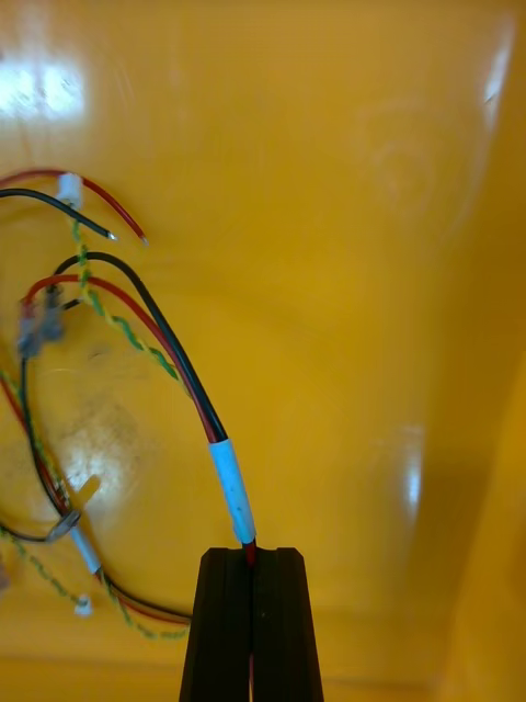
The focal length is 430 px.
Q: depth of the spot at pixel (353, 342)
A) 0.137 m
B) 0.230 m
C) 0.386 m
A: A) 0.137 m
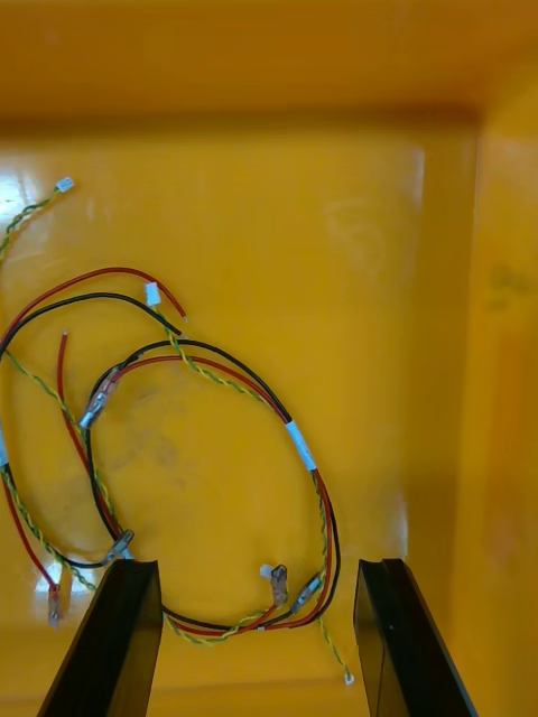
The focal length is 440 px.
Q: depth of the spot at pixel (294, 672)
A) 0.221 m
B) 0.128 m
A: A) 0.221 m
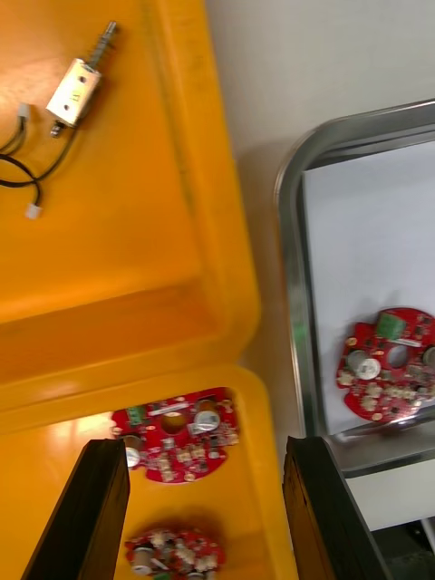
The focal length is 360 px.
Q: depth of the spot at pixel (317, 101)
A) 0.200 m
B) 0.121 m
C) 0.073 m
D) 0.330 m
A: A) 0.200 m
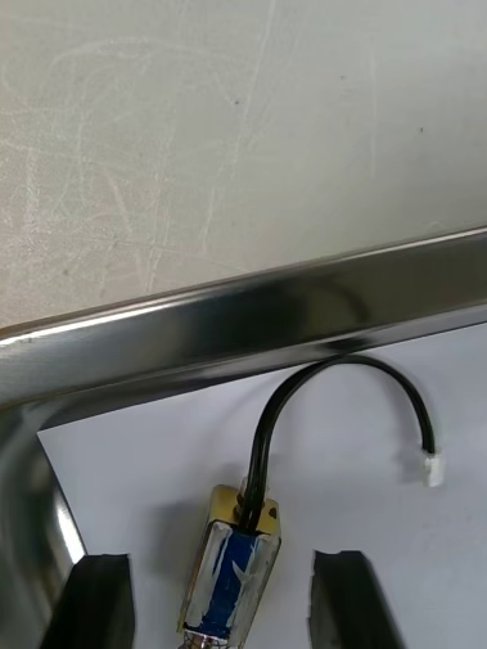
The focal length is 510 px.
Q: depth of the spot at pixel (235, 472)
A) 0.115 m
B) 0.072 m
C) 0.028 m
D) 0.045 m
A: A) 0.115 m
